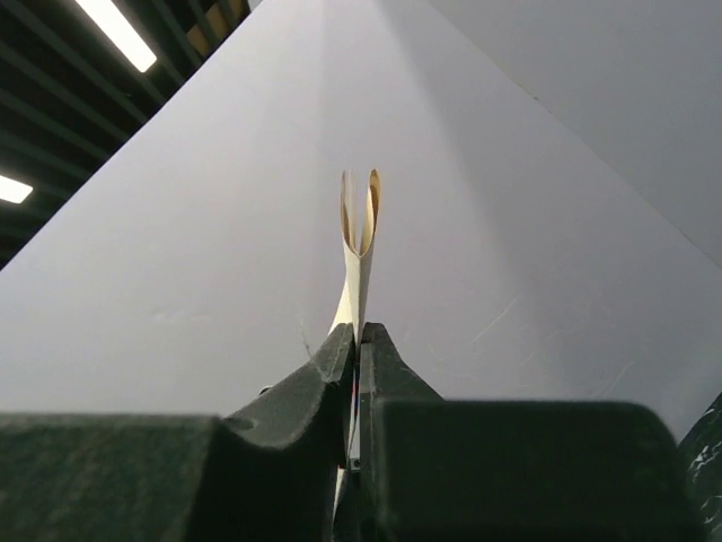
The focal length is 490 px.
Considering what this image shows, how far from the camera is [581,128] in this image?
76.4 cm

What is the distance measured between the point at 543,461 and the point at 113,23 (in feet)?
9.108

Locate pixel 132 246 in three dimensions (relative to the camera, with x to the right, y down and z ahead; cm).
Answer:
(-35.4, -3.7, 77.3)

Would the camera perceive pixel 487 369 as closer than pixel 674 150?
No

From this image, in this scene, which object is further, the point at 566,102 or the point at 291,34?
the point at 291,34

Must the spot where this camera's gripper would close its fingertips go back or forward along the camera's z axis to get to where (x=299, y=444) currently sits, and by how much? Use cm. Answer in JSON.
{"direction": "back", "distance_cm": 8.0}

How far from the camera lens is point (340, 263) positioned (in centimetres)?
77.0

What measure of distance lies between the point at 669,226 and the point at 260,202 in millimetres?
663

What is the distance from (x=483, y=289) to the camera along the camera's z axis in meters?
0.766

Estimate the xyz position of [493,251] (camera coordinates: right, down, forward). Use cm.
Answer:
(21.1, -3.1, 76.9)

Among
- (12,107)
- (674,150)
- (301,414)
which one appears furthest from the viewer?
(12,107)

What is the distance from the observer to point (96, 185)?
2.552 feet

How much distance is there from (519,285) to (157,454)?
0.779m

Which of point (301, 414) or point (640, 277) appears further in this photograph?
point (640, 277)

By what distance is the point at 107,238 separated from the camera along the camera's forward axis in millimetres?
774

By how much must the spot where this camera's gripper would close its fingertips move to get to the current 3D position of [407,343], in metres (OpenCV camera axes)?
(0.075, 0.095, 0.613)

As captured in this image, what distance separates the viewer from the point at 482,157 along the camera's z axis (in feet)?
2.547

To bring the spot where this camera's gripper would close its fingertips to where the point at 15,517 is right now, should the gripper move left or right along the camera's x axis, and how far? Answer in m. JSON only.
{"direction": "left", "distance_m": 0.020}

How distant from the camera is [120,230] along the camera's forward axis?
774 mm

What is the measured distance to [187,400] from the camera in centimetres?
76.1

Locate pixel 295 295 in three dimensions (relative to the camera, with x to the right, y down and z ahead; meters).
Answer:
(-0.102, 0.038, 0.768)

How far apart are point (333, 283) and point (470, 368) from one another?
0.253 m

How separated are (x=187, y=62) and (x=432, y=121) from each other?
253.1 centimetres

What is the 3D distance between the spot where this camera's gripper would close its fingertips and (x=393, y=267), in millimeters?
621

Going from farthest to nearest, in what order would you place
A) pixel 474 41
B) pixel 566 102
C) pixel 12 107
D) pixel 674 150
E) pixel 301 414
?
pixel 12 107 → pixel 474 41 → pixel 566 102 → pixel 674 150 → pixel 301 414

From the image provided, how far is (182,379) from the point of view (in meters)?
0.762

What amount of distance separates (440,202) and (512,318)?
21.7cm
